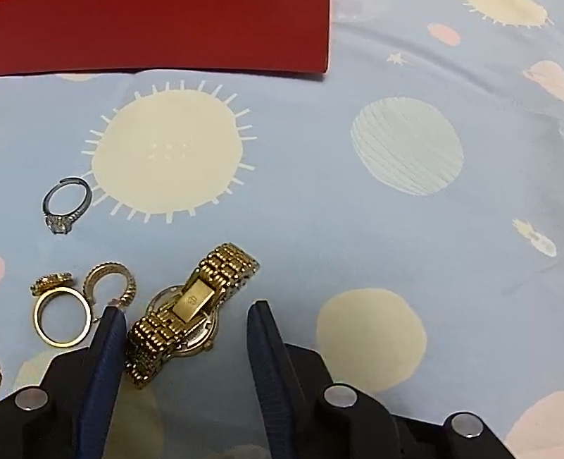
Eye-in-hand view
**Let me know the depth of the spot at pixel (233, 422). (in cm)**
11.3 centimetres.

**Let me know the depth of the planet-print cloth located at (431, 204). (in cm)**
15.1 centimetres.

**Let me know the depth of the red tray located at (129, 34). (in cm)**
16.4 centimetres.

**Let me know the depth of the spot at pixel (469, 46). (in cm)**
19.8 centimetres.

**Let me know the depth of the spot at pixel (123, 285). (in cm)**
13.4 centimetres.

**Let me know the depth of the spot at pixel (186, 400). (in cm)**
11.6 centimetres.

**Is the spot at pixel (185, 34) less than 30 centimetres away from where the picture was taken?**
Yep.

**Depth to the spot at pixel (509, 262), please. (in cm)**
13.9 centimetres.

